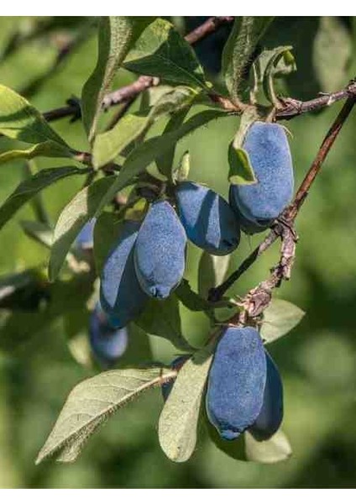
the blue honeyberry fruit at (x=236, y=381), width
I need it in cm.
roughly 1.0 cm
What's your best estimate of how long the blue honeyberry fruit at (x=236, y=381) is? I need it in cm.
I make the blue honeyberry fruit at (x=236, y=381) about 2.0 cm.
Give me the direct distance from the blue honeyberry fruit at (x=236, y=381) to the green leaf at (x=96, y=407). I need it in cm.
Around 2.7 cm.
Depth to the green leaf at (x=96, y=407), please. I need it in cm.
Approximately 35.3 cm.
